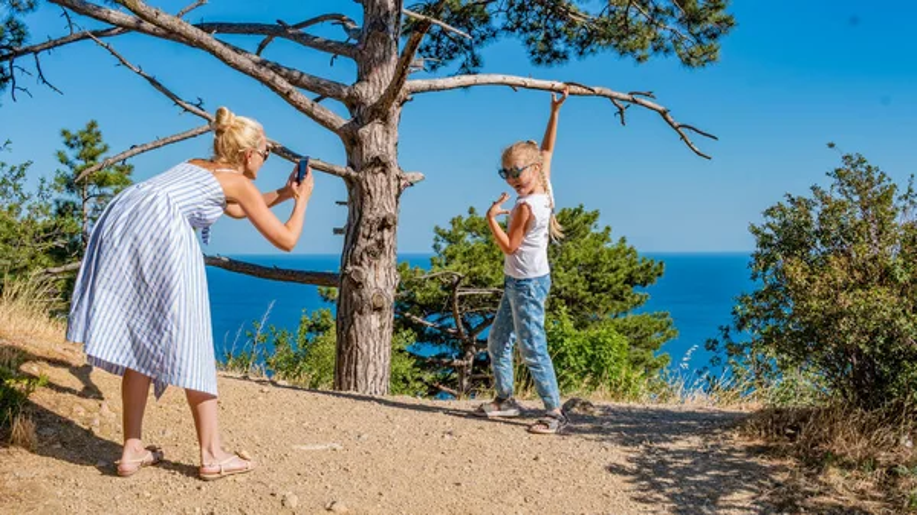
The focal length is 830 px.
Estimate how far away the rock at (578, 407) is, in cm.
639.3
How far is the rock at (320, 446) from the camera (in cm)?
489.5
